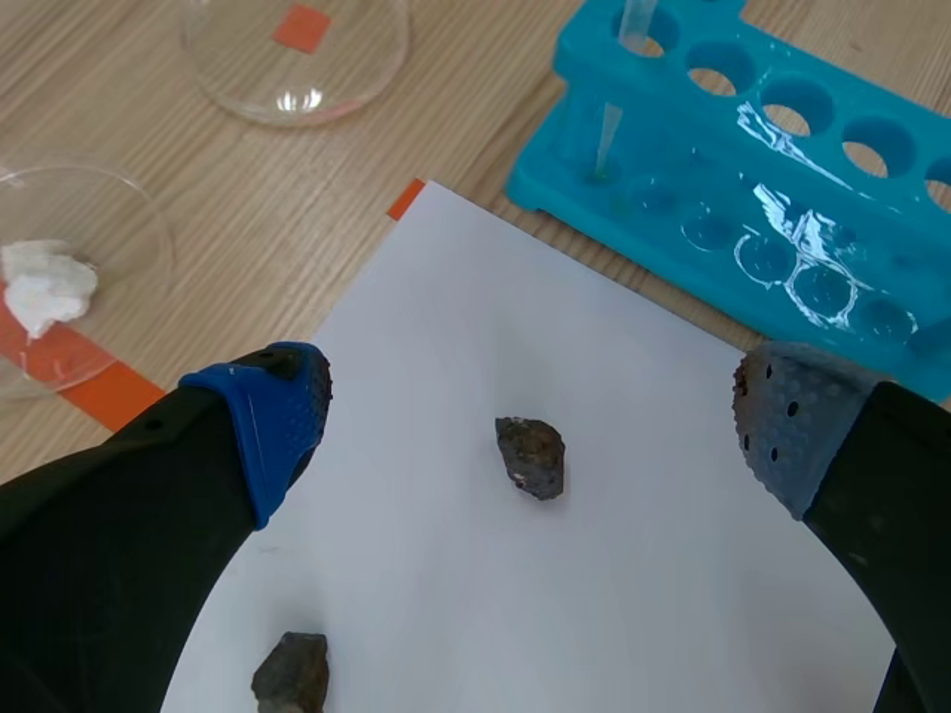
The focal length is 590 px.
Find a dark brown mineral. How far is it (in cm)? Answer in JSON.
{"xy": [529, 444], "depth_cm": 17.3}
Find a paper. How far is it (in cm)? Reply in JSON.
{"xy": [656, 590], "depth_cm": 18.0}
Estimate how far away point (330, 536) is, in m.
0.18
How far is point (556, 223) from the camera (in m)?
0.22
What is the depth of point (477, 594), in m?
0.18
